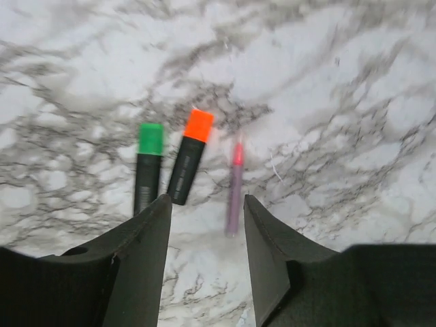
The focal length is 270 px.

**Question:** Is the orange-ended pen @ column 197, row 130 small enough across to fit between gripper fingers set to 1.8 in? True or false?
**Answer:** true

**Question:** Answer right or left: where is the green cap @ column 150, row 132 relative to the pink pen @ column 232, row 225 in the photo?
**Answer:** left

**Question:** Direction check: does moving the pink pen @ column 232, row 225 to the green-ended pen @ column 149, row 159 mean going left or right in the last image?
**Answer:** left

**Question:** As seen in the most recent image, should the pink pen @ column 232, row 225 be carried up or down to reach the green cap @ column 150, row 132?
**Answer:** up

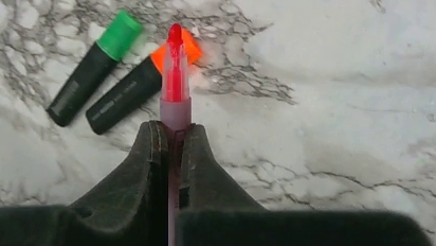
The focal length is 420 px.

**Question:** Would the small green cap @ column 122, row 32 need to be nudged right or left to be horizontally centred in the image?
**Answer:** right

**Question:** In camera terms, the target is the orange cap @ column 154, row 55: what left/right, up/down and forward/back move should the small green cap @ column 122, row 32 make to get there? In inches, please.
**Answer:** 1.1 in right, then 0.8 in down, then 0.7 in back

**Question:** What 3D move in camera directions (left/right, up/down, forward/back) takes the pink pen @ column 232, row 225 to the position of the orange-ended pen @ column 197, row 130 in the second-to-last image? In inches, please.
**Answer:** 1.5 in left, then 4.1 in up, then 0.4 in back

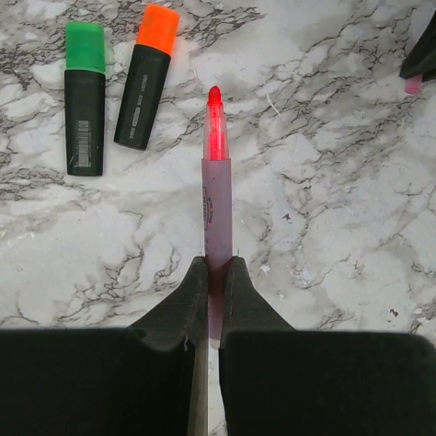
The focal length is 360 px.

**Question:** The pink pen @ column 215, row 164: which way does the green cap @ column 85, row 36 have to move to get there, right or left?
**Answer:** right

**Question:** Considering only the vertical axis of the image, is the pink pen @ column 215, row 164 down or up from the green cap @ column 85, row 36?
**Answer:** down

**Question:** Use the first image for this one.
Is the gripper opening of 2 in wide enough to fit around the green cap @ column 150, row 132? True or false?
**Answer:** true

